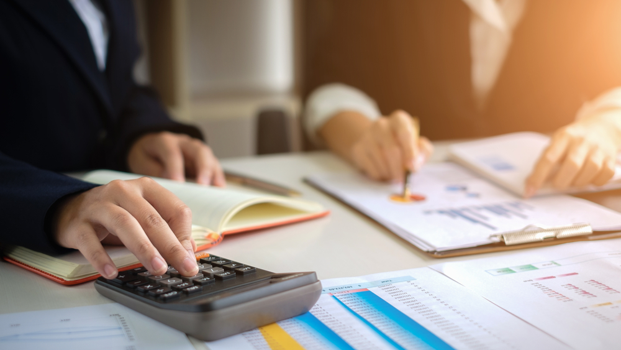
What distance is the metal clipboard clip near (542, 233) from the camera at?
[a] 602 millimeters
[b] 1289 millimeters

a

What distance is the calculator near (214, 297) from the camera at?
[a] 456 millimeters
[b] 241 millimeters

a

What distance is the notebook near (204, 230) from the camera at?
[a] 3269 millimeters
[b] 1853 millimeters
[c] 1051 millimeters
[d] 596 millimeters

d

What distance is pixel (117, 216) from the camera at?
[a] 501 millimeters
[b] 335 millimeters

a

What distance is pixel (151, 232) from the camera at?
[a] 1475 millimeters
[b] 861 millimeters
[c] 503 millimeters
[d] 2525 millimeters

c

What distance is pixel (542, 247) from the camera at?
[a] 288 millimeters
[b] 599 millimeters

b

